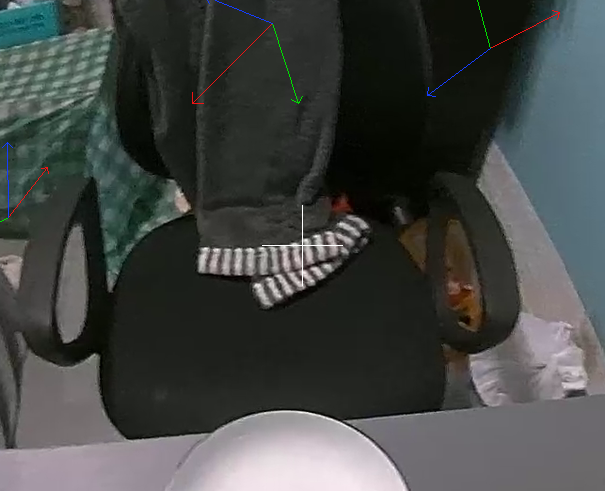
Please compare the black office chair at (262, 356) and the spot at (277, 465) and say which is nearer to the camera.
The spot at (277, 465)
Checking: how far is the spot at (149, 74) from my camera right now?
75.0 centimetres
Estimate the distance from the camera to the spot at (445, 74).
107.8 centimetres
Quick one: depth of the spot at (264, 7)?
73.1 centimetres
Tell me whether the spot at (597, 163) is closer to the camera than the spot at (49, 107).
Yep
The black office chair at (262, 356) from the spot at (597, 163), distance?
62.2 centimetres
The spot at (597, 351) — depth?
87.8 centimetres
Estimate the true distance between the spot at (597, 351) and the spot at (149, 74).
82.0 centimetres
